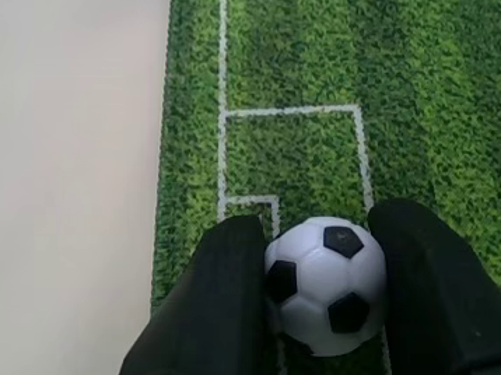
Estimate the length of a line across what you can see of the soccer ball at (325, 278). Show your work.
Physical size ≈ 2.1 cm
Endpoints: (325, 217), (325, 356)
Size in the image = 356 − 217 = 139 px
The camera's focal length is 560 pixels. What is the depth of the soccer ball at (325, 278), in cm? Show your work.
Depth = focal length × physical size ÷ size in the image = 560 × 2.1 ÷ 139 = 8.5 cm
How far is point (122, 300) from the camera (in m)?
0.109
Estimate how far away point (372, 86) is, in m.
0.127
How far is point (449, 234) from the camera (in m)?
0.080
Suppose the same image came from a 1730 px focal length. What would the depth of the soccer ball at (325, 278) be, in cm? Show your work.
Depth = focal length × physical size ÷ size in the image = 1730 × 2.1 ÷ 139 = 26.1 cm
